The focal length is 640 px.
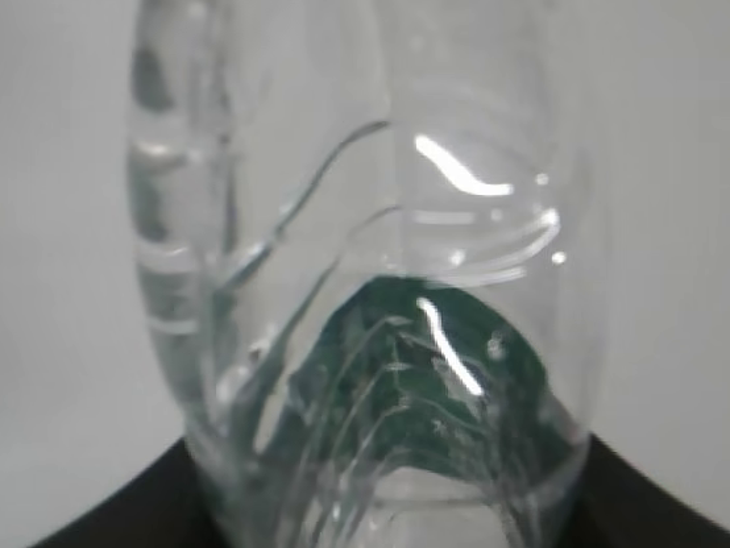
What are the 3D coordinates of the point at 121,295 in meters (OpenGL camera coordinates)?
(-0.117, -0.010, -0.318)

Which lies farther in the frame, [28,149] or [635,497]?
[28,149]

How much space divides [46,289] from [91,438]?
0.080 metres

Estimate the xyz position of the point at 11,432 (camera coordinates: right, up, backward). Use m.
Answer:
(-0.138, -0.062, -0.261)

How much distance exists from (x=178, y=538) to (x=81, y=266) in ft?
0.794

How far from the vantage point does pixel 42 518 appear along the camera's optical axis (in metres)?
0.285

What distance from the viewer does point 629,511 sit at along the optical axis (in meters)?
0.074

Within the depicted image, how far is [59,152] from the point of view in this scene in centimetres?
26.8

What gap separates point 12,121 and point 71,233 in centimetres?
5.4

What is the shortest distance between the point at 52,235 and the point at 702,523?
26.2 cm

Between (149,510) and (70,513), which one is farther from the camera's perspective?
(70,513)

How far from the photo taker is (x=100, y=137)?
28.9cm

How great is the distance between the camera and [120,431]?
13.00 inches

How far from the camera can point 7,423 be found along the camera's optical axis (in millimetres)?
258

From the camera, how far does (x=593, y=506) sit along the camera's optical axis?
0.248ft

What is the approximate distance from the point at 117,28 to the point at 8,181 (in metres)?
0.090

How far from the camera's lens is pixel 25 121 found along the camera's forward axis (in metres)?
0.250

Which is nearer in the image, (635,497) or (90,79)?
(635,497)

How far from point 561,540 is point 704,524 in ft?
0.061

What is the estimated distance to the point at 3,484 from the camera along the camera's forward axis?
0.260m

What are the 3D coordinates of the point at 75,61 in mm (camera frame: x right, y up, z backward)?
(-118, 87, -270)
